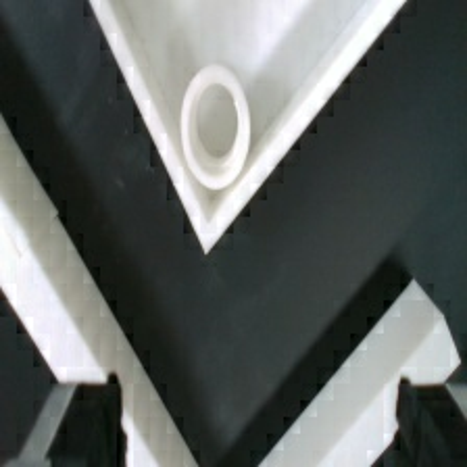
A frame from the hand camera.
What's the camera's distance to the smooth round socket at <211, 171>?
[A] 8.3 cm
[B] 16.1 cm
[B]
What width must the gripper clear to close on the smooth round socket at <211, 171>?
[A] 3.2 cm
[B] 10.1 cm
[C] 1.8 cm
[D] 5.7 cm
[A]
